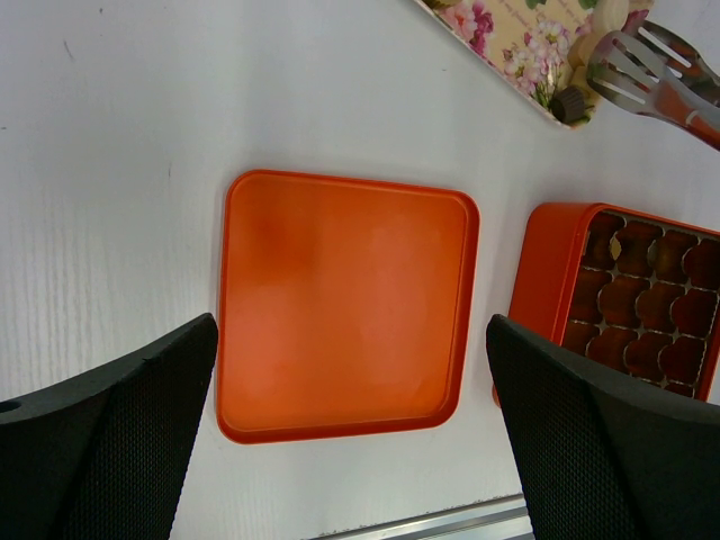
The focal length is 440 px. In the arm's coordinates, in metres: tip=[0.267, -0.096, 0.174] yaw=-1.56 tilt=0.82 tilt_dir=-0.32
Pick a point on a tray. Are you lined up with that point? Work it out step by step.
Tray: at (349, 275)
Going straight down, the gripper lands at: (275, 274)
Error right in the image ≈ 0.052 m
Error up in the image ≈ -0.003 m
Image right, in the arm's axes = (cos(yaw), sin(yaw)) = (cos(-1.56), sin(-1.56)) = (0.011, -1.000)
Image up, in the arm's axes = (-sin(yaw), cos(yaw)) = (1.000, 0.011)
Move = error right × image right + error up × image up = 0.052 × (0.011, -1.000) + (-0.003) × (1.000, 0.011) = (-0.002, -0.052) m
Goal = tip + move = (0.267, -0.096) + (-0.002, -0.052) = (0.265, -0.148) m
Length of the move = √((-0.002)² + (-0.052)²) = 0.052 m
Lined up (within 0.02 m)? 0.052 ≥ 0.02, so no
